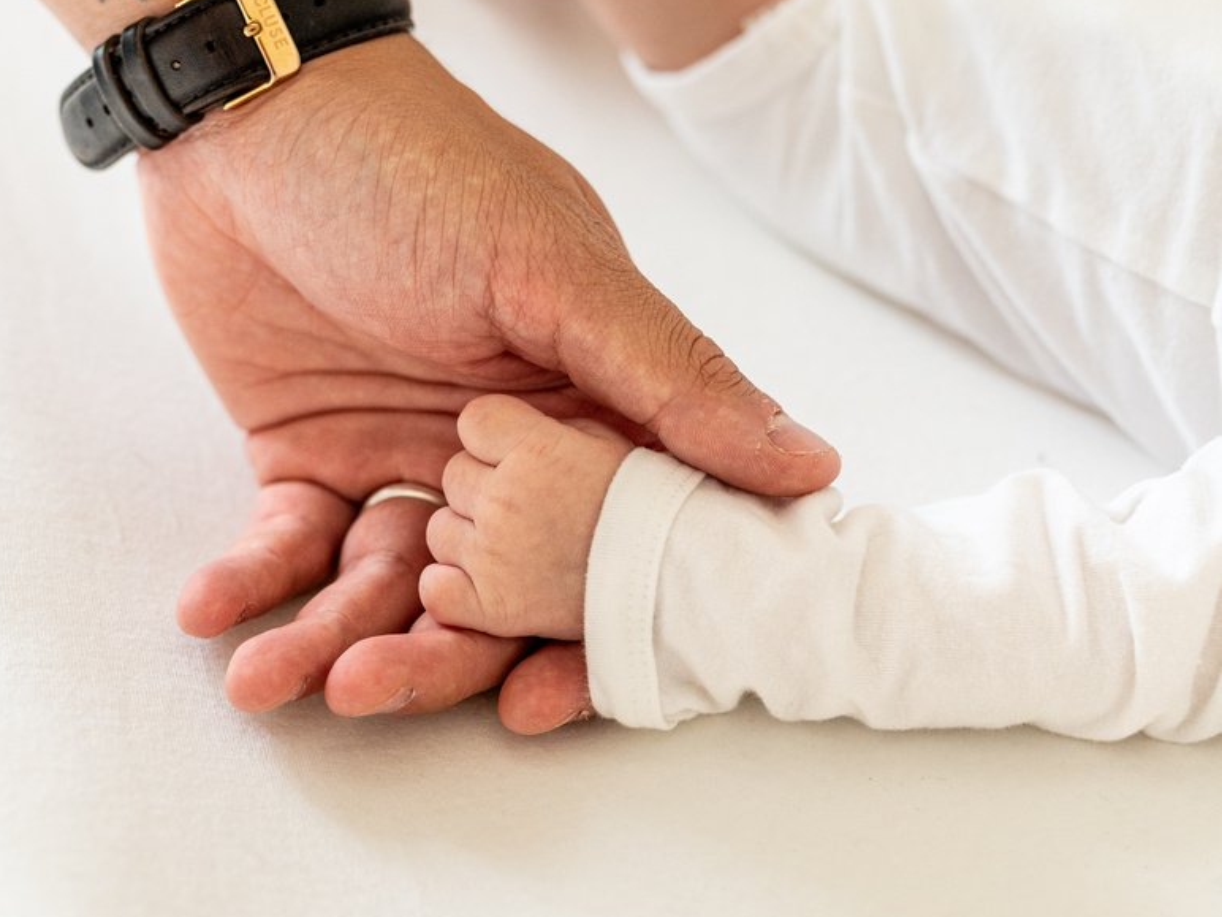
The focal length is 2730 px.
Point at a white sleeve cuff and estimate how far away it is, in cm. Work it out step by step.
Position in the image: (630, 585)
Endpoints: (618, 718), (648, 450)
Apparent size = √((648 - 618)² + (718 - 450)²) = 270 px
Physical size ≈ 4.5 cm
Distance = focal length × physical size / apparent size = 2730 × 4.5 / 270 = 45.5 cm
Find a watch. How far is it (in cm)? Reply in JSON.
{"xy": [227, 46], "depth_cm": 49.0}
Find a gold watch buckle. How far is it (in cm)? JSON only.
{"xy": [257, 27], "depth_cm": 48.9}
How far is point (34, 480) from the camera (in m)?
0.507
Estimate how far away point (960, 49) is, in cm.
55.7
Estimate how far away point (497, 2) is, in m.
0.681
